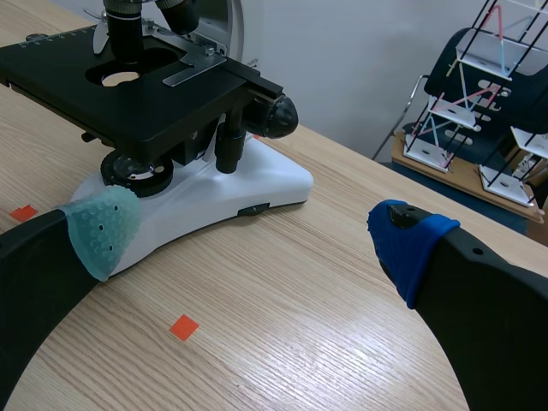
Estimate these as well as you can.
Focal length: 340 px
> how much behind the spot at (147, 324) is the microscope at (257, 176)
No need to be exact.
87 mm
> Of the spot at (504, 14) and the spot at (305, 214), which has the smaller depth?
The spot at (305, 214)
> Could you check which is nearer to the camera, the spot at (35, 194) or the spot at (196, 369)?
The spot at (196, 369)
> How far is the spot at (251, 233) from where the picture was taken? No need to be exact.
405 mm
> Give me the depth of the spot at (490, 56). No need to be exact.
909 mm
